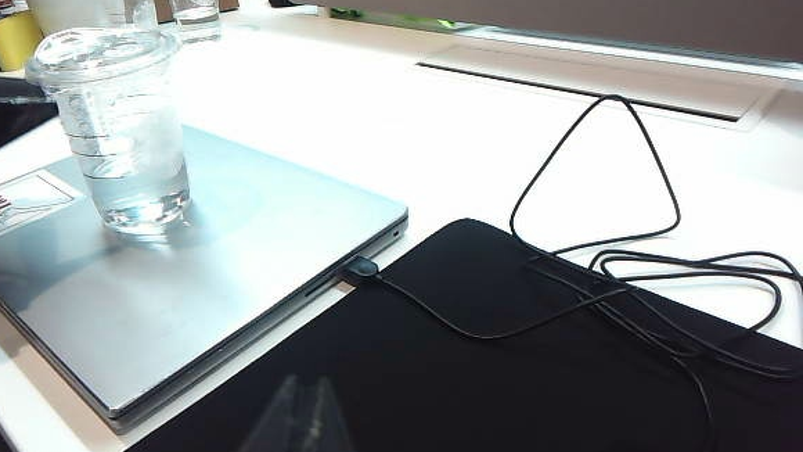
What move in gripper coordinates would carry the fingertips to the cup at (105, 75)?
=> 154 mm left; 73 mm down; 284 mm forward
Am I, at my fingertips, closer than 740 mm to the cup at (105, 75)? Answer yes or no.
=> yes
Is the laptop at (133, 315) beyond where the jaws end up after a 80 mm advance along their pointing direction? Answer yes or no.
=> yes
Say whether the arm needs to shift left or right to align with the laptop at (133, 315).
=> left
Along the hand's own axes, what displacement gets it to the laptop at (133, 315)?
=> 131 mm left; 186 mm down; 200 mm forward
